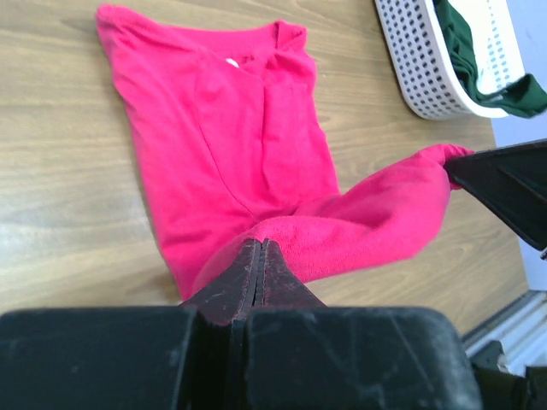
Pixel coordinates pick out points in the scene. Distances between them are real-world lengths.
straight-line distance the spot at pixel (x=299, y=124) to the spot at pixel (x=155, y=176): 0.159 m
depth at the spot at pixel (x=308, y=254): 0.160 m
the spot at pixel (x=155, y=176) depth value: 0.264 m
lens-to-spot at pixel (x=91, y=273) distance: 0.241 m
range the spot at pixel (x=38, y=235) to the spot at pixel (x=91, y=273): 0.043 m
